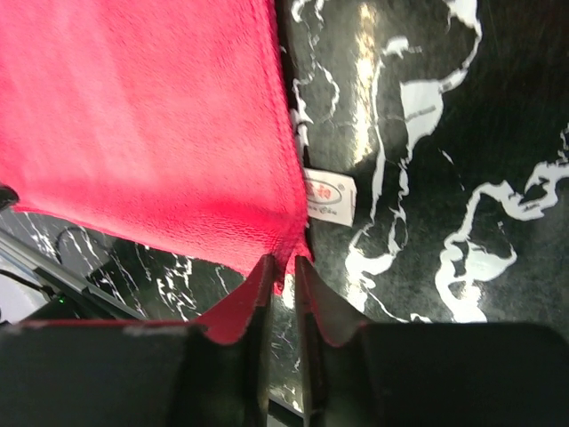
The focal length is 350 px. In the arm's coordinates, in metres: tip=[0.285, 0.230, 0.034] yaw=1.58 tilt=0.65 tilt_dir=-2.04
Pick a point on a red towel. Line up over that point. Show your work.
Red towel: at (147, 133)
Where the gripper would land: (298, 248)
Error right in the image ≈ -0.094 m
Error up in the image ≈ 0.035 m
Image right, in the arm's axes = (cos(yaw), sin(yaw)) = (cos(1.58), sin(1.58)) = (-0.009, 1.000)
Image up, in the arm's axes = (-sin(yaw), cos(yaw)) = (-1.000, -0.009)
Move = error right × image right + error up × image up = -0.094 × (-0.009, 1.000) + 0.035 × (-1.000, -0.009) = (-0.034, -0.094) m
Target = tip + move = (0.285, 0.230) + (-0.034, -0.094) = (0.251, 0.136) m
Length of the move = √((-0.034)² + (-0.094)²) = 0.100 m
Lined up before moving (within 0.02 m)? 0.100 ≥ 0.02, so no
